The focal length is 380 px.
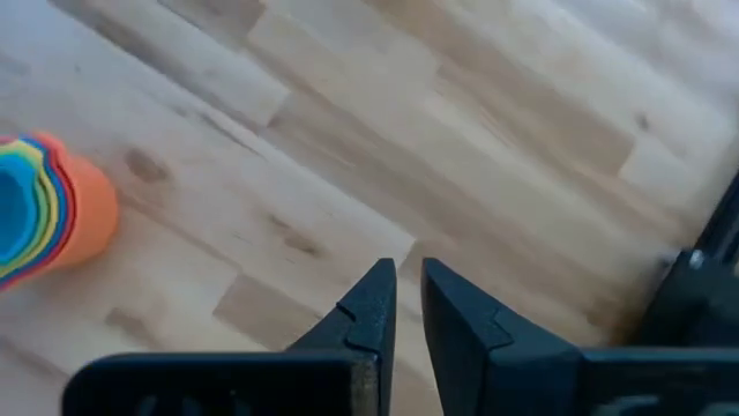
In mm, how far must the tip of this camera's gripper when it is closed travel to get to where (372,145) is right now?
197

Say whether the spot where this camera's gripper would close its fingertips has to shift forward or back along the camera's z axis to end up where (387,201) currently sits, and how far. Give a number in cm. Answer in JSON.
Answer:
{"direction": "forward", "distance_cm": 18.4}

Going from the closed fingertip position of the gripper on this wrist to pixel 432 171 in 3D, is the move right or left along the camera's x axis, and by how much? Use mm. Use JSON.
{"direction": "right", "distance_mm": 33}

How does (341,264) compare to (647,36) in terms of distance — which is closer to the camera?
(341,264)

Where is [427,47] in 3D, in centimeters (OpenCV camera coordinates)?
(4.0, -12.9, 29.7)

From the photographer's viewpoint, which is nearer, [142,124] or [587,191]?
[142,124]

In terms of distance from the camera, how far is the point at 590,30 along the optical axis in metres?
0.309

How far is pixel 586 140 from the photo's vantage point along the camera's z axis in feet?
1.009

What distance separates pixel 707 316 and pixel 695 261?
4.0 centimetres

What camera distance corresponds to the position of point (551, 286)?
0.304 metres

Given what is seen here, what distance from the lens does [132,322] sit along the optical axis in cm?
27.6

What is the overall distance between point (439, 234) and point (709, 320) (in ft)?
0.660

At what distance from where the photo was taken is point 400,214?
0.294 m

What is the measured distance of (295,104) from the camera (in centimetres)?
28.9

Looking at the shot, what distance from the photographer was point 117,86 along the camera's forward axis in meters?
0.277

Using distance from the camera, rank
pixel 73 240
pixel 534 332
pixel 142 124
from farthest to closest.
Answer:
pixel 142 124 > pixel 73 240 > pixel 534 332

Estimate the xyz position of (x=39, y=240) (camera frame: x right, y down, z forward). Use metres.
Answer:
(-0.192, 0.018, 0.211)

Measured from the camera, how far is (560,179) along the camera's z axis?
0.305 meters

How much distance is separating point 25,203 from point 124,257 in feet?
0.262

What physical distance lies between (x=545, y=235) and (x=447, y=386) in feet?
0.835

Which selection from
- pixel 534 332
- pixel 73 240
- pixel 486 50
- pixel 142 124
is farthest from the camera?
pixel 486 50

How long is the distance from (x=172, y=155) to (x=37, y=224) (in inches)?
3.72

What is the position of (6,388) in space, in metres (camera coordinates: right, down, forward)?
(-0.267, 0.129, 0.268)

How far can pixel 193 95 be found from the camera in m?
0.282

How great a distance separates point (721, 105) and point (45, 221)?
19.82 inches

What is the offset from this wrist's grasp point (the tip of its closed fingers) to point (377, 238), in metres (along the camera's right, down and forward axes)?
(-0.011, 0.004, 0.183)

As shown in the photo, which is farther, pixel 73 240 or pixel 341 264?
pixel 341 264
